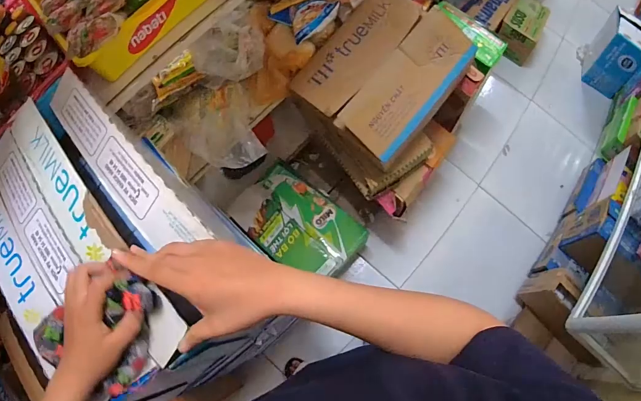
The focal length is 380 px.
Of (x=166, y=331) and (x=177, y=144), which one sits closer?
(x=166, y=331)

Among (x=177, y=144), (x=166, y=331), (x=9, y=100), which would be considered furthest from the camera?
(x=177, y=144)

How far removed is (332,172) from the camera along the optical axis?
1.342 metres

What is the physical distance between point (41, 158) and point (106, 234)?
0.157 metres

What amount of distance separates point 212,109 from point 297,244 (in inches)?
18.78

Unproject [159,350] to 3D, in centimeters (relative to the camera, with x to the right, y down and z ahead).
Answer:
(-14.3, 14.4, 31.1)

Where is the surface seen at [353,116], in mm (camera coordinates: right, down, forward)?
(79, -193, 867)

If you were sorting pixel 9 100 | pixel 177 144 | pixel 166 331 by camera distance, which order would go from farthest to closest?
pixel 177 144 > pixel 9 100 > pixel 166 331

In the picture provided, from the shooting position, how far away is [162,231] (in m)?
0.366

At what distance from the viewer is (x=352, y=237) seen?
1153mm

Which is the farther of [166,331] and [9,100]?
[9,100]

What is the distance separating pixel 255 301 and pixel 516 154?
1.385m

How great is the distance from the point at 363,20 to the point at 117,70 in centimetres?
63.4

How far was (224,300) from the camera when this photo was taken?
11.39 inches

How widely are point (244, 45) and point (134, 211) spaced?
650 millimetres

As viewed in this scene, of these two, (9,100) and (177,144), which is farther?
(177,144)

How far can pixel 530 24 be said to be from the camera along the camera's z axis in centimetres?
128.0

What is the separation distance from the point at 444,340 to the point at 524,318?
111.0cm

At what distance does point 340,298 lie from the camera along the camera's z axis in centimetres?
31.4

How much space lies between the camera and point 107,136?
390 mm

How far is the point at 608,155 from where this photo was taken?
43.06 inches

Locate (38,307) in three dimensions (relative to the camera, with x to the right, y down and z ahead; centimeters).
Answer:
(-31.2, 13.6, 33.3)

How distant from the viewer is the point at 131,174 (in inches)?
14.88
